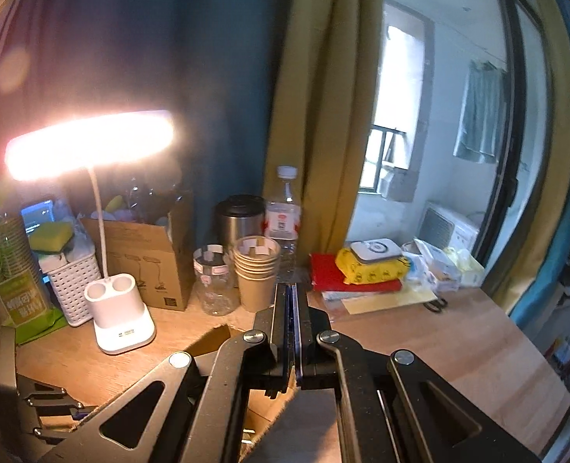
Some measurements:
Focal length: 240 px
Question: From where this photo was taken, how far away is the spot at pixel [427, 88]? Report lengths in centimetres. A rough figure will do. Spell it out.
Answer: one hundred sixty-three centimetres

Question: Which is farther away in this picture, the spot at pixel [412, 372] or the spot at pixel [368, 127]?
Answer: the spot at pixel [368, 127]

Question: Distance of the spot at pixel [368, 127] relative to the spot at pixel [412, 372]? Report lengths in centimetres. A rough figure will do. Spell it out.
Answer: forty centimetres

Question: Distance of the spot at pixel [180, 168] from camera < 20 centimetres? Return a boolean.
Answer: false

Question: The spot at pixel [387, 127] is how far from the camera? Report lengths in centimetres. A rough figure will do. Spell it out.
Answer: two hundred six centimetres

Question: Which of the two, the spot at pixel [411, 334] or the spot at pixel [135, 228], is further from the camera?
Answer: the spot at pixel [411, 334]

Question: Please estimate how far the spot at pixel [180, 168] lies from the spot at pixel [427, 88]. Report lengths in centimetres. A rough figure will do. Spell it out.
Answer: two hundred thirty centimetres

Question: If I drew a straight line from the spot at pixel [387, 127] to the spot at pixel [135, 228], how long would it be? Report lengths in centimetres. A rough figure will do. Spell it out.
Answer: two hundred thirty-nine centimetres

